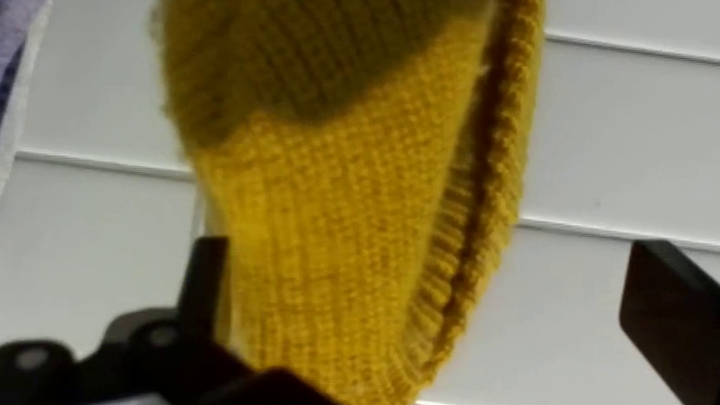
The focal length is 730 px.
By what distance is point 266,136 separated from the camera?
5.24 inches

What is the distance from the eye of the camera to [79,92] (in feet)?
0.879

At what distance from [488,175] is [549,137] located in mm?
89

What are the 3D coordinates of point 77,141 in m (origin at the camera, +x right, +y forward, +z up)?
(-0.106, 0.267, 0.023)

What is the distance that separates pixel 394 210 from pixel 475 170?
0.214 ft

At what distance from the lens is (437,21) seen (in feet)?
0.465

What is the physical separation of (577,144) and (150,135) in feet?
0.539

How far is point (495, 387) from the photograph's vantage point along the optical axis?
283 mm

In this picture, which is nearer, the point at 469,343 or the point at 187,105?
the point at 187,105

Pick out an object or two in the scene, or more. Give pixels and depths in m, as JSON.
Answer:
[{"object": "yellow knit", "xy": [344, 209], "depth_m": 0.147}]

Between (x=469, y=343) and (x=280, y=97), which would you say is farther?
(x=469, y=343)

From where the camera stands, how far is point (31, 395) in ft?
0.312

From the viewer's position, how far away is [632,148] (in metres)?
0.296

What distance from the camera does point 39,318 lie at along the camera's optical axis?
0.262 metres

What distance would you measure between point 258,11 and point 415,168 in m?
0.047

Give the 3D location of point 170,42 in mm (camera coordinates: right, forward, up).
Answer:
(-35, 134, 30)

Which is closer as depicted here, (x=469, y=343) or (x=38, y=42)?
(x=38, y=42)

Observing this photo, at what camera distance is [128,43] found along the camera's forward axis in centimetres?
27.2
